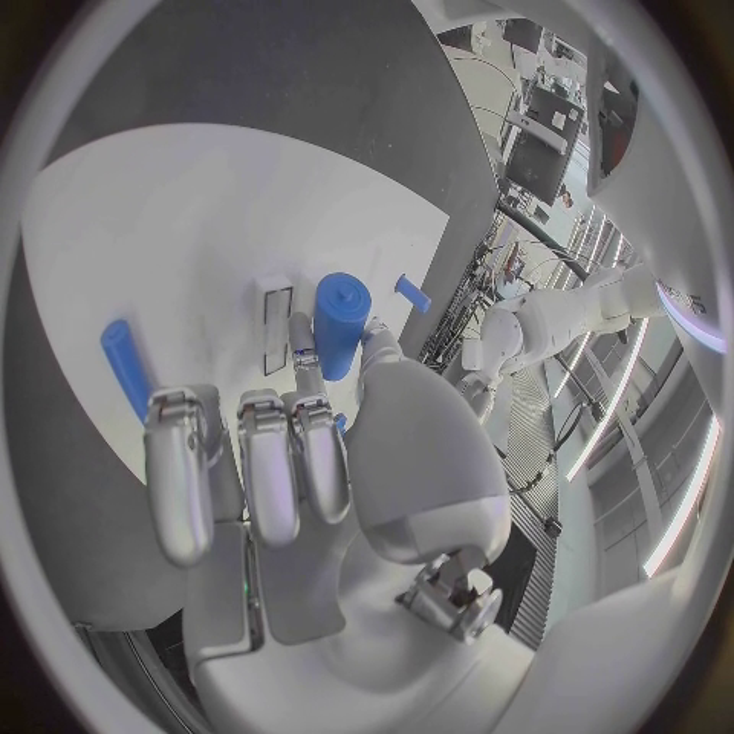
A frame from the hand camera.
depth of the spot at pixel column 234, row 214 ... 8 cm.
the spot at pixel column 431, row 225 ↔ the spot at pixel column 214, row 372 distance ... 27 cm.
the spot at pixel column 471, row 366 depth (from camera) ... 34 cm.
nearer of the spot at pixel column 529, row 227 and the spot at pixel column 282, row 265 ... The spot at pixel column 282, row 265.
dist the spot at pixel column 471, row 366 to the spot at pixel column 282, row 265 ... 33 cm.
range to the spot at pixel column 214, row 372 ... 11 cm.
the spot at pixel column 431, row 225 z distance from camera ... 24 cm.
